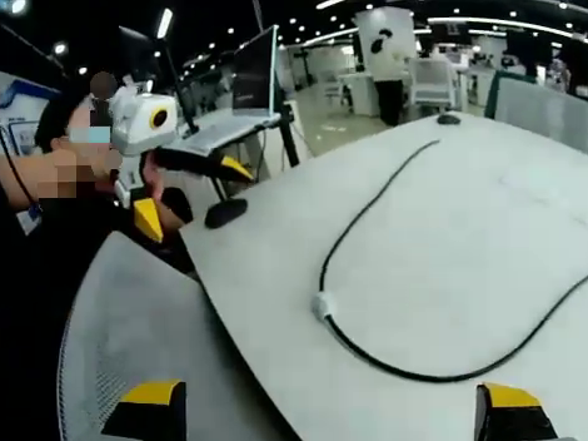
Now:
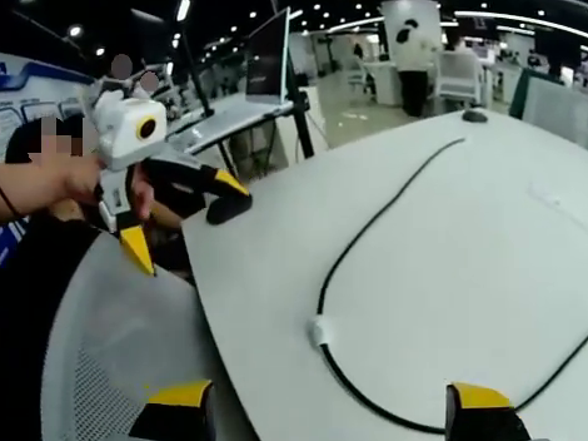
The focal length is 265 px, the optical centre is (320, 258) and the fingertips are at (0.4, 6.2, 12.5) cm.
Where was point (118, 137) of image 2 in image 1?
[133, 125]
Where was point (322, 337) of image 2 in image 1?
[326, 309]
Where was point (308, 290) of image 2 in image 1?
[308, 272]
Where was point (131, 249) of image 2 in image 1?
[144, 219]
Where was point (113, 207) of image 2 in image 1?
[128, 184]
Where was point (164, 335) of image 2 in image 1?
[176, 324]
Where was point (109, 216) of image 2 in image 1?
[124, 191]
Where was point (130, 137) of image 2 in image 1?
[144, 125]
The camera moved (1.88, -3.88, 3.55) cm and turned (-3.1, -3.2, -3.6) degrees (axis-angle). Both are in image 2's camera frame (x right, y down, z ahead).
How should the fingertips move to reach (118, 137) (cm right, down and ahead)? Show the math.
Same point in image 1: (133, 125)
Lens distortion: too large to triangulate
Depth ≈ 17.7 cm
Right of the camera ≈ -19.3 cm
Down from the camera ≈ -11.5 cm
From the fingertips = (right, down, depth) − fingertips = (-19.3, -11.5, 17.7) − (0.4, 6.2, 12.5) = (-19.7, -17.7, 5.2) cm
Would the fingertips close on that exact spot? no
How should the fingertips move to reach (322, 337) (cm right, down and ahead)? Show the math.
Same point in image 1: (326, 309)
Lens distortion: small
Corrected for the turn = (326, 309) rotated by (3.1, 3.2, 3.6) degrees = (338, 295)
Shift in y = 295 − 337 = -42 px
Pixels from centre = 295 − 258 = 37 px
Depth = (focal length × move down − pixels from centre × move ahead) ÷ shift = (265 × (-3.88) − 37 × 3.55) ÷ (-42) = (-1028.2 − 131.35) ÷ (-42) = -1159.55 ÷ (-42) = 27.6 cm
Right of the camera ≈ 0.2 cm
Down from the camera ≈ 8.5 cm
From the fingertips = (right, down, depth) − fingertips = (0.2, 8.5, 27.6) − (0.4, 6.2, 12.5) = (-0.2, 2.3, 15.1) cm
Would the fingertips close on that exact spot? no
